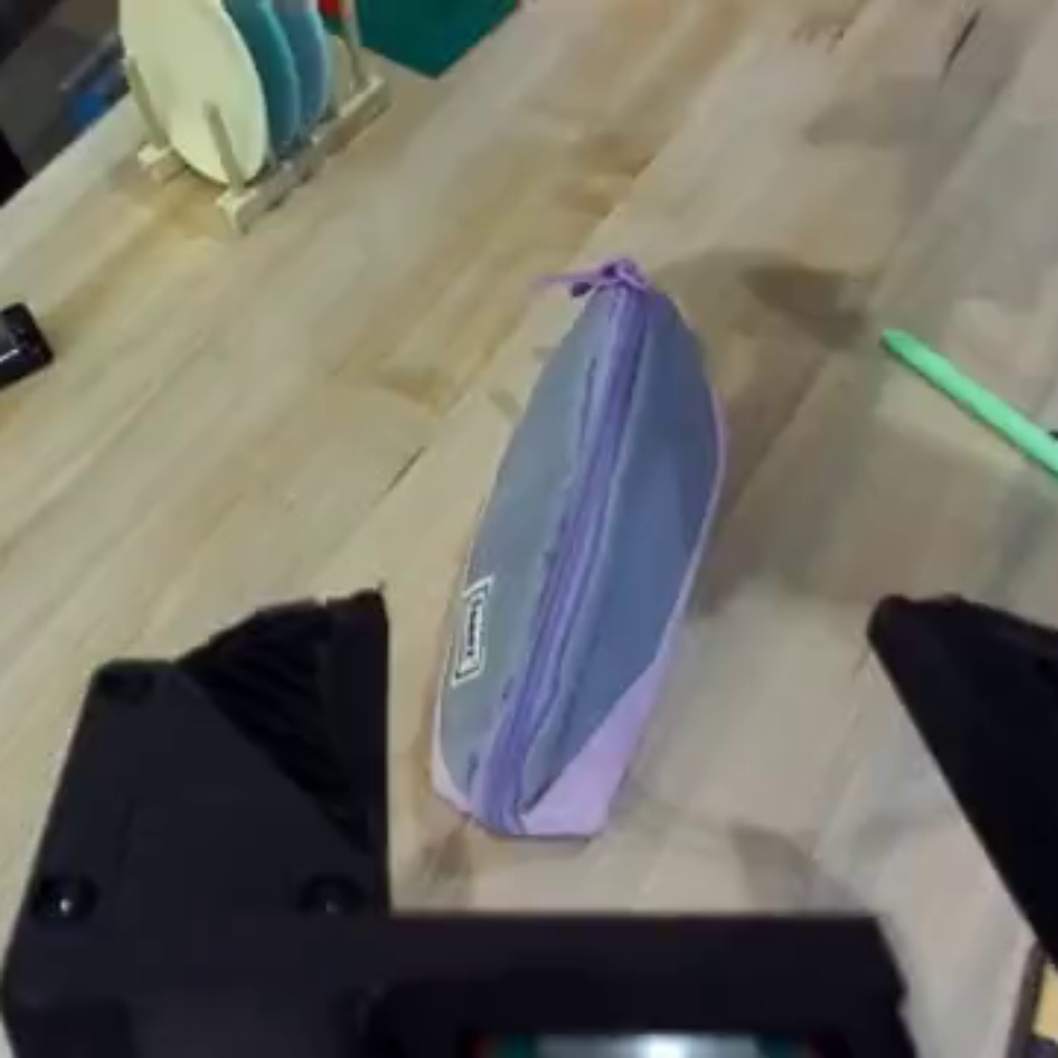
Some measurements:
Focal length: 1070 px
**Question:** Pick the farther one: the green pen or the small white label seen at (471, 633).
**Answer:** the green pen

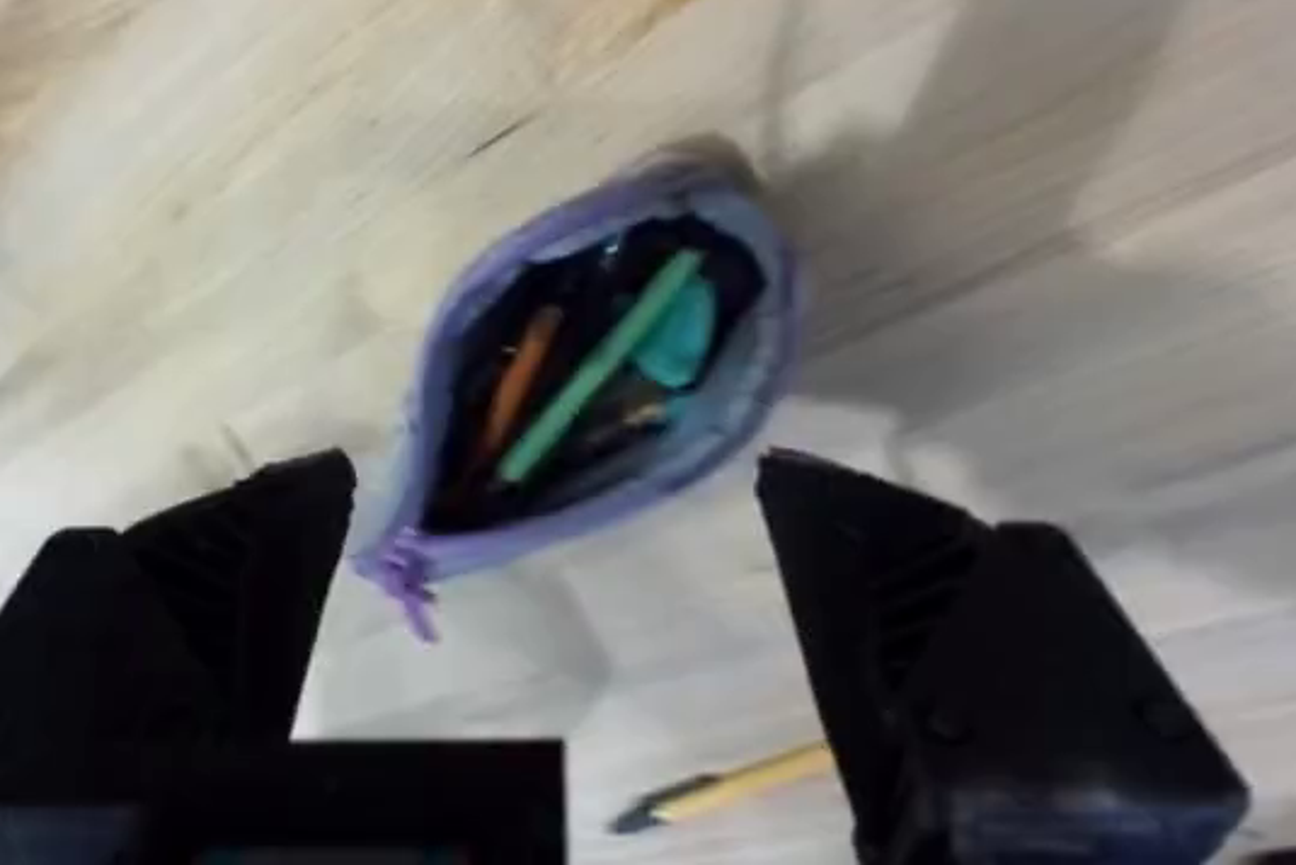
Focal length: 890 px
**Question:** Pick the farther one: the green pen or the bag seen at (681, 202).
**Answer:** the green pen

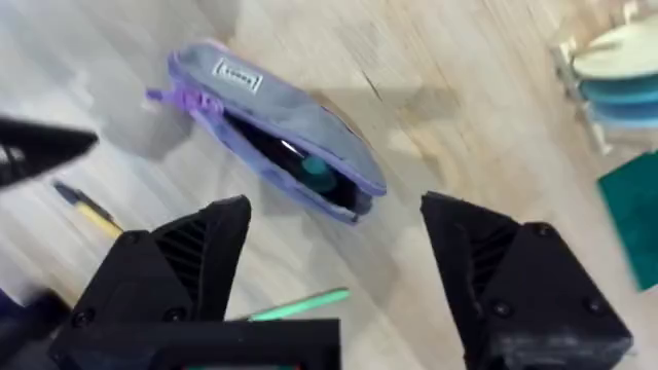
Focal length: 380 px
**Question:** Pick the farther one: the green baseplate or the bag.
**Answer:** the green baseplate

